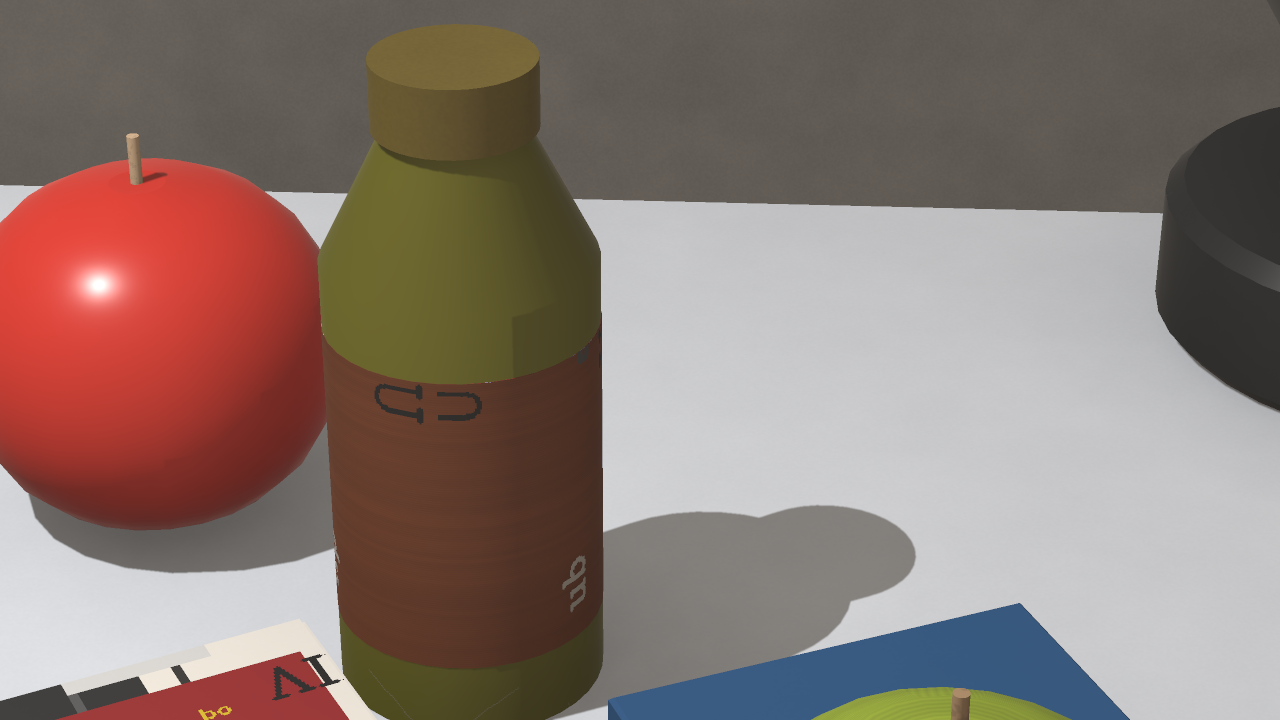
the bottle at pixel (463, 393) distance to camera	48.1 cm
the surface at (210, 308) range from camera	53.9 cm
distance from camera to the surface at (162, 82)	84.5 cm
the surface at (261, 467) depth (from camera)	55.6 cm
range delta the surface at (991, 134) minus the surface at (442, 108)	37.1 cm
